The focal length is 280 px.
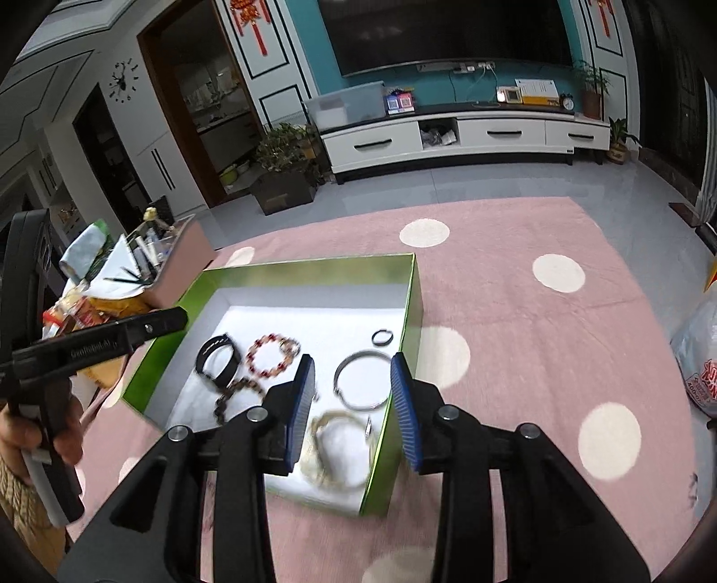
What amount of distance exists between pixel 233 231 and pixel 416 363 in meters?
1.832

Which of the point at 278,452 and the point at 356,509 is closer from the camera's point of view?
the point at 278,452

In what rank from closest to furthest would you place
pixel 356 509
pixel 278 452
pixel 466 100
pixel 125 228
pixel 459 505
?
pixel 459 505 < pixel 278 452 < pixel 356 509 < pixel 466 100 < pixel 125 228

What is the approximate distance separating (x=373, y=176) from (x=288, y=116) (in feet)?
2.633

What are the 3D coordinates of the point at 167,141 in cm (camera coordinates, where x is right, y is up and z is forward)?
(-177.3, 142.0, 187.6)

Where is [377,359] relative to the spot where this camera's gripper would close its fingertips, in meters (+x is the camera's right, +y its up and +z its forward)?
(0.020, -0.027, 0.123)

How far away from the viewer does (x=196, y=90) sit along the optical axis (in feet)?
8.953

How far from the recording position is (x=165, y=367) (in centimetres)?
26.3

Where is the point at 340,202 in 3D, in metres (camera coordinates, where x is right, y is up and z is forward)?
(-0.086, 0.519, 1.572)

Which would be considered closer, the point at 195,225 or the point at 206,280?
the point at 206,280

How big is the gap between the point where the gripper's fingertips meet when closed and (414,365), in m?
0.108

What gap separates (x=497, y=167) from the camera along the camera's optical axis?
145.4 centimetres

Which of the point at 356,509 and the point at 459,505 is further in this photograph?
the point at 356,509

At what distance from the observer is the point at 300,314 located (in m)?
0.324

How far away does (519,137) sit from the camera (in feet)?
4.223

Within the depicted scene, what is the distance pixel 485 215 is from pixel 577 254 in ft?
0.496

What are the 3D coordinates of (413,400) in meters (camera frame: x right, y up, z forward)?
(0.020, -0.038, 0.088)

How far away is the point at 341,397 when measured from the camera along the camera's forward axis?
9.13 inches

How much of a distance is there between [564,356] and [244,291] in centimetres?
36.8

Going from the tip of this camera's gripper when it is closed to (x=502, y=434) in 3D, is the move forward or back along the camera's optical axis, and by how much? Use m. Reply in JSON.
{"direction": "back", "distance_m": 0.059}

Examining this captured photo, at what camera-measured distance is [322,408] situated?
229 mm

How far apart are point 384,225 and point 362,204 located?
1131mm

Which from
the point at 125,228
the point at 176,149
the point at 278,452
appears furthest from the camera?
the point at 125,228

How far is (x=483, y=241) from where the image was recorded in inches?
13.07

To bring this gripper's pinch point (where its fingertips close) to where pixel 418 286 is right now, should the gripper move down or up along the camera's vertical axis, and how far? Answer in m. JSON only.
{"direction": "up", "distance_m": 0.041}

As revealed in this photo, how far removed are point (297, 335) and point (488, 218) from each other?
309 mm

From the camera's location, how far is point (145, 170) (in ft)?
6.919
